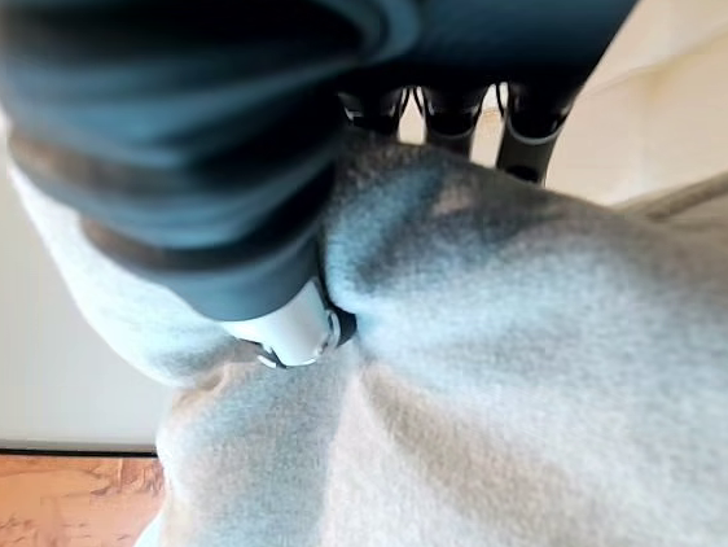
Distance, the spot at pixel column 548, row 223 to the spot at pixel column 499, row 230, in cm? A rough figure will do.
1 centimetre.
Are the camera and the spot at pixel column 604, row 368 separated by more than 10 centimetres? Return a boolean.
False
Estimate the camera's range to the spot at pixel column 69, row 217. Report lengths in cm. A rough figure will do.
8 centimetres.
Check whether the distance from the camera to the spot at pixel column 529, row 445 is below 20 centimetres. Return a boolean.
True
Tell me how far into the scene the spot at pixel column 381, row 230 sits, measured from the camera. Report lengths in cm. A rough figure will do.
8 centimetres.
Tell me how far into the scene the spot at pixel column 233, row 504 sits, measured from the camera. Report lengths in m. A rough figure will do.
0.11 metres.
